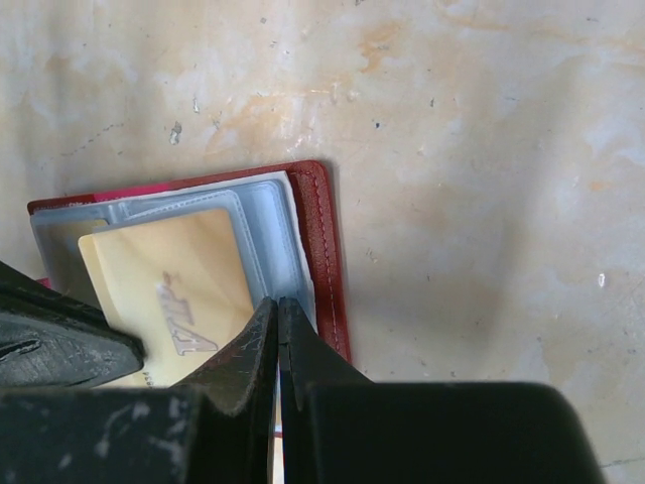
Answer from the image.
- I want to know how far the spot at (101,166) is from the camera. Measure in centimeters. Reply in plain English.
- From the viewpoint of this photo, the spot at (101,166) is 19.2 cm away.
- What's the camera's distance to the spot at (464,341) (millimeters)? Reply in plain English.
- The camera sees the spot at (464,341) at a depth of 133 mm.
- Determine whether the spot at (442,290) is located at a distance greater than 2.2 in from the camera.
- Yes.
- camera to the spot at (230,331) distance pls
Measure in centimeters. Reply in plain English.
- From the viewpoint of this photo, the spot at (230,331) is 15.2 cm away.
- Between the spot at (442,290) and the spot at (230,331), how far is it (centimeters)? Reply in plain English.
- In the real scene, the spot at (230,331) and the spot at (442,290) are separated by 7.3 cm, point to point.
